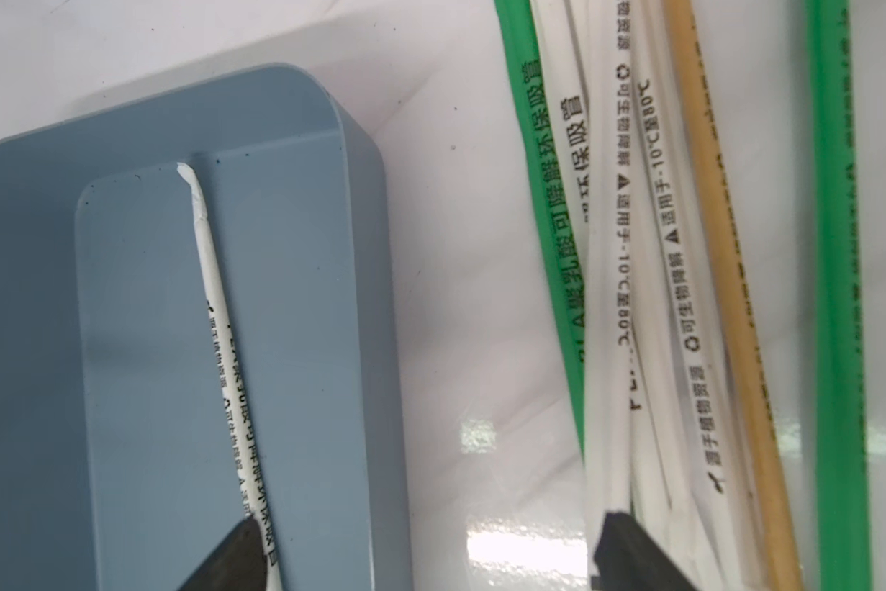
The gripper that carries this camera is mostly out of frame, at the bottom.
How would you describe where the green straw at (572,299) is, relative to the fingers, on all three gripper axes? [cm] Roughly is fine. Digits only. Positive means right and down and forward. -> 4, -2, 7
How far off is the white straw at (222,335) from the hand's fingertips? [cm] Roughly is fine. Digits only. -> 14
